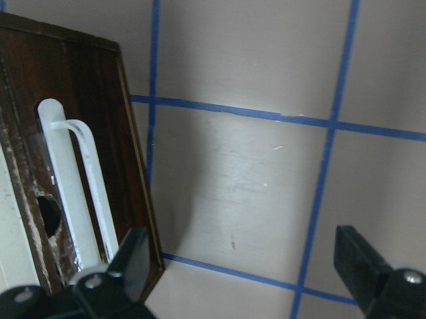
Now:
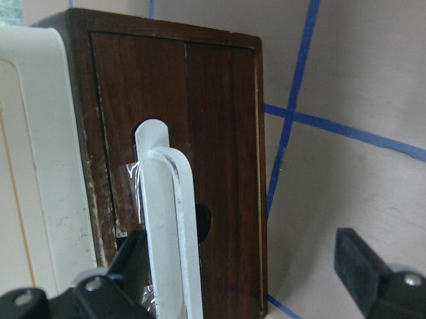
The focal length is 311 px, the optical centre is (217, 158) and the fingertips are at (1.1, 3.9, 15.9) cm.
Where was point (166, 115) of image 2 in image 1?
[58, 97]
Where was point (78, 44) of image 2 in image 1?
out of view
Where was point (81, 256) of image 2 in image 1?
[8, 214]
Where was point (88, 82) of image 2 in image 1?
out of view
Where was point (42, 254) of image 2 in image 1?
out of view
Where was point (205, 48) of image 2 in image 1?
[79, 47]
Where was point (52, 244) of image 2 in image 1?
out of view
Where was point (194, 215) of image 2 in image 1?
[100, 168]
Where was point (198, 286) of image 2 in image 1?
[112, 226]
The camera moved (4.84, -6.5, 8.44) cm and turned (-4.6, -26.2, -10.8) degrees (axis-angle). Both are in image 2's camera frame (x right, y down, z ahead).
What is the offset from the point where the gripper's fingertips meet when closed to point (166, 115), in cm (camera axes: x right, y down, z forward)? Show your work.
Same point in image 1: (58, 97)
Lens distortion: small
Without the rotation = (58, 97) rotated by (4.6, 26.2, 10.8) degrees = (225, 64)
Disparity in x = 225 - 166 = 59 px
Pixels from centre = 225 - 217 = 8 px
Depth = (focal length * move right - pixels from centre * move ahead) / disparity = (311 * 4.84 - 8 * 8.44) / 59 = (1505.24 - 67.52) / 59 = 1437.72 / 59 = 24.4 cm
Right of the camera = (x - centre x) * depth / focal length = (166 - 217) * 24.4 / 311 = -4.0 cm
Down from the camera = (y - centre y) * depth / focal length = (115 - 158) * 24.4 / 311 = -3.4 cm
Offset = (right, down, depth) - fingertips = (-4.0, -3.4, 24.4) - (1.1, 3.9, 15.9) = (-5.1, -7.3, 8.5) cm
Between the fingers? no
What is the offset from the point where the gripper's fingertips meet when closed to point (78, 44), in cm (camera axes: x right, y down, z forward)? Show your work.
Same point in image 1: out of view, so can't triangulate
Depth by eye ≈ 18.8 cm
Right of the camera = (x - centre x) * depth / focal length = (78 - 217) * 18.8 / 311 = -8.4 cm
Down from the camera = (y - centre y) * depth / focal length = (44 - 158) * 18.8 / 311 = -6.9 cm
Offset = (right, down, depth) - fingertips = (-8.4, -6.9, 18.8) - (1.1, 3.9, 15.9) = (-9.5, -10.8, 2.9) cm
Between the fingers? no
